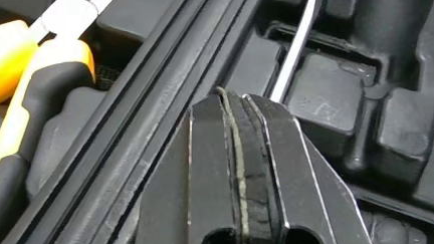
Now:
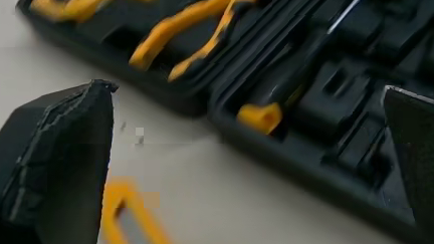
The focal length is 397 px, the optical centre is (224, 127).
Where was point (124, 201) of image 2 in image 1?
out of view
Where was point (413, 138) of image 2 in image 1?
on the gripper
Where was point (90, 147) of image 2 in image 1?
on the gripper
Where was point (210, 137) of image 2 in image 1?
out of view
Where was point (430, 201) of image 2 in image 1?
on the gripper
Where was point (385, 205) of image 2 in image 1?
out of view
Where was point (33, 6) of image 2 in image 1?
out of view
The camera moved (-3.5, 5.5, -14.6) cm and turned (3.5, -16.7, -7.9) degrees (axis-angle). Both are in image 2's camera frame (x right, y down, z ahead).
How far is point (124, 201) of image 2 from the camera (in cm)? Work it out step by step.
Same point in image 1: out of view, so can't triangulate
Depth by eye ≈ 22.2 cm
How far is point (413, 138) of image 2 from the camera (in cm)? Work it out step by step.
Same point in image 1: it moves with the camera, so can't triangulate
Depth by eye ≈ 8.6 cm
